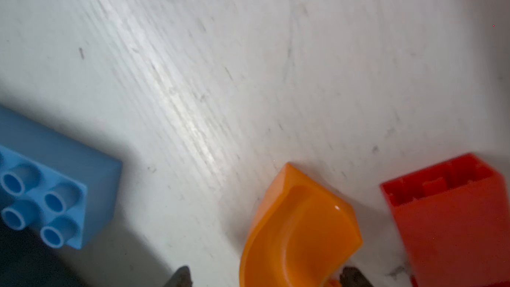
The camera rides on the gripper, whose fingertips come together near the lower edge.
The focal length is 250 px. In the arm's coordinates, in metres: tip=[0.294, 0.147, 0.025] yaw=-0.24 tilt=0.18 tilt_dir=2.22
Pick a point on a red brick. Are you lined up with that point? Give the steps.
Red brick: at (454, 225)
Where the gripper would land: (261, 272)
Gap right in the picture: about 0.061 m
Gap up in the picture: about 0.028 m
Picture right, in the arm's axes = (cos(yaw), sin(yaw)) = (cos(-0.24), sin(-0.24)) = (0.971, -0.238)
Picture up, in the arm's axes = (-sin(yaw), cos(yaw)) = (0.238, 0.971)
Move = gap right * picture right + gap up * picture up = 0.061 * (0.971, -0.238) + 0.028 * (0.238, 0.971) = (0.066, 0.013) m
New position = tip + move = (0.294, 0.147) + (0.066, 0.013) = (0.360, 0.160) m
Length of the move = sqrt(0.066^2 + 0.013^2) = 0.067 m
Lined up (within 0.02 m)? 0.067 >= 0.02, so no
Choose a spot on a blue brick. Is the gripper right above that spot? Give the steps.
Blue brick: at (19, 167)
Where the gripper would land: (261, 272)
Gap right in the picture: about -0.087 m
Gap up in the picture: about 0.040 m
Picture right, in the arm's axes = (cos(yaw), sin(yaw)) = (cos(-0.24), sin(-0.24)) = (0.971, -0.238)
Picture up, in the arm's axes = (-sin(yaw), cos(yaw)) = (0.238, 0.971)
Move = gap right * picture right + gap up * picture up = -0.087 * (0.971, -0.238) + 0.040 * (0.238, 0.971) = (-0.075, 0.060) m
New position = tip + move = (0.294, 0.147) + (-0.075, 0.060) = (0.219, 0.207) m
Length of the move = sqrt((-0.075)^2 + 0.060^2) = 0.096 m
Lined up (within 0.02 m)? 0.096 >= 0.02, so no
